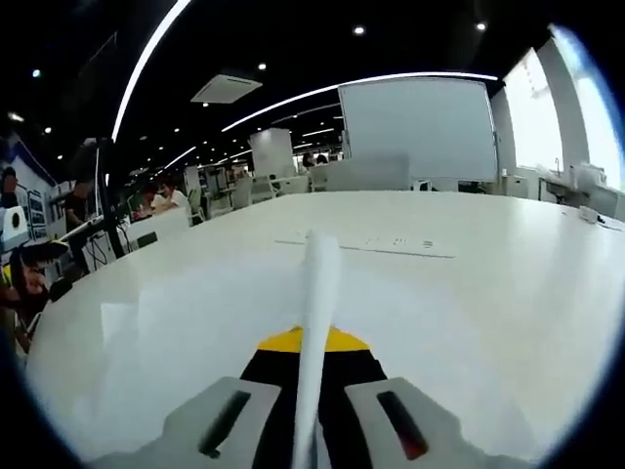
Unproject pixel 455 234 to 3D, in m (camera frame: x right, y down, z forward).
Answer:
(0.242, -0.006, 0.290)

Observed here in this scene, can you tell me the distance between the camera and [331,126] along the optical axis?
4.453 meters

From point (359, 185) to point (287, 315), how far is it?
900 mm

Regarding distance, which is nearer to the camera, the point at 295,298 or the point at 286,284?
the point at 295,298

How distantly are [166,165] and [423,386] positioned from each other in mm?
6672

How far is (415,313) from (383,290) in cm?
4.5

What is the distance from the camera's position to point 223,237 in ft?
1.490

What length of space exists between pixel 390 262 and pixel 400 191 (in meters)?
0.606

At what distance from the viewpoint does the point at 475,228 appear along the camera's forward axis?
29.8 centimetres

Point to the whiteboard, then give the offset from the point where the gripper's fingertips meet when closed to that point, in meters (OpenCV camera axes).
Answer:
(420, 127), offset (0.563, -0.642, 0.748)

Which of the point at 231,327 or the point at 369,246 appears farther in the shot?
the point at 369,246

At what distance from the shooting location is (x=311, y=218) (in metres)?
0.507

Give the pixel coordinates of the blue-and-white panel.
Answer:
[30, 180]

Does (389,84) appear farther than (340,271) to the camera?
Yes

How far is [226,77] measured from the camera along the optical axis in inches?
81.05

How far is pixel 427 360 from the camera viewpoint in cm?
10.3

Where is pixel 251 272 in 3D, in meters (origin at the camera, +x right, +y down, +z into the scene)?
(-0.083, 0.047, 0.269)

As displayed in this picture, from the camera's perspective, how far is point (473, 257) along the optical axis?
21.0 cm

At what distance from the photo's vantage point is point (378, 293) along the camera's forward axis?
18.8cm
